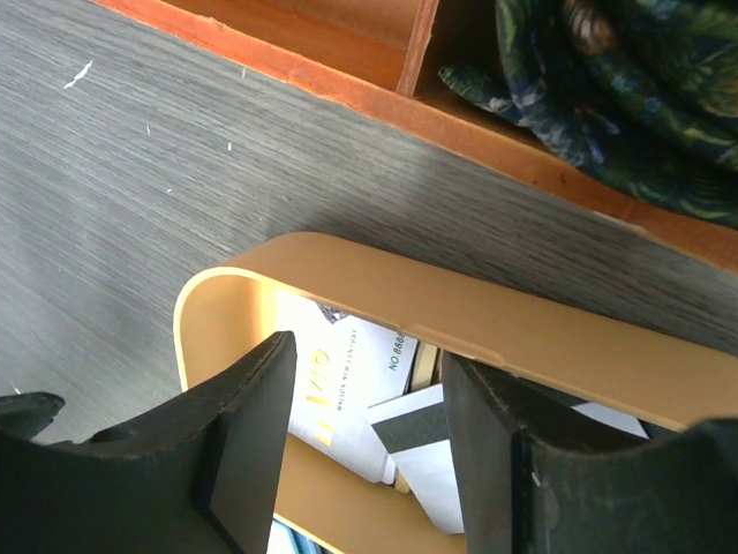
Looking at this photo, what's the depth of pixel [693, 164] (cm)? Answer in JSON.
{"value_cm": 6.9}

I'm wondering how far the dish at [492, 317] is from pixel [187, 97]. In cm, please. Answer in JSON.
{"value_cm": 13.5}

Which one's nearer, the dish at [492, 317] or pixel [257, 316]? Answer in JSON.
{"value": "dish at [492, 317]"}

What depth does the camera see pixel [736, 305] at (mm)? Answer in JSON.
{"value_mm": 120}

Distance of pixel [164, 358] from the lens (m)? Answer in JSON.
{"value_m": 0.259}

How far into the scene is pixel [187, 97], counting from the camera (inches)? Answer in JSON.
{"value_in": 7.2}

